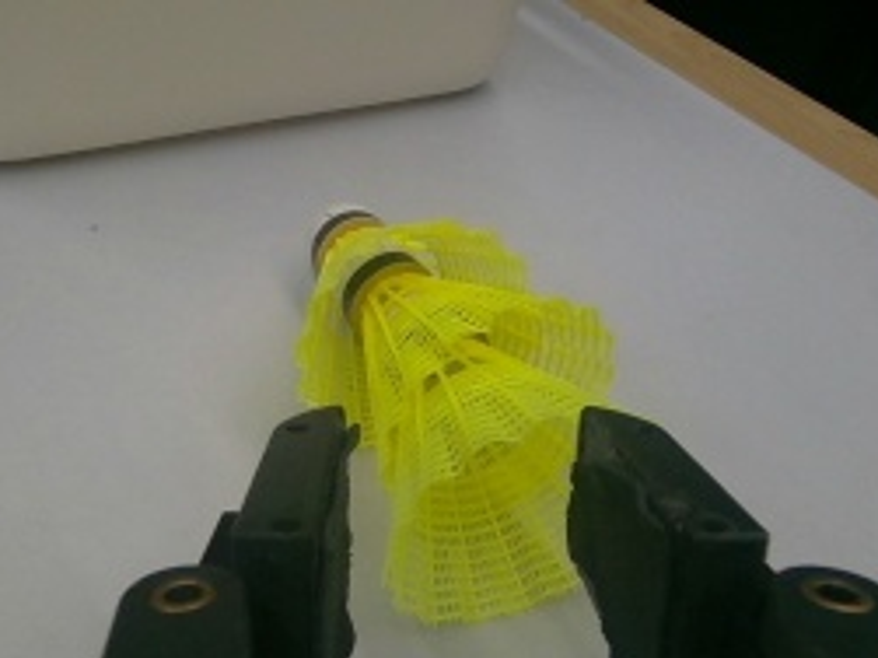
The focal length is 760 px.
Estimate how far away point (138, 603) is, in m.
0.068
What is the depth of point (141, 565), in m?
0.177
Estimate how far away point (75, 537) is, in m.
0.179
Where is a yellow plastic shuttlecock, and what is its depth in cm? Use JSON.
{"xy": [463, 362], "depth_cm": 17.0}
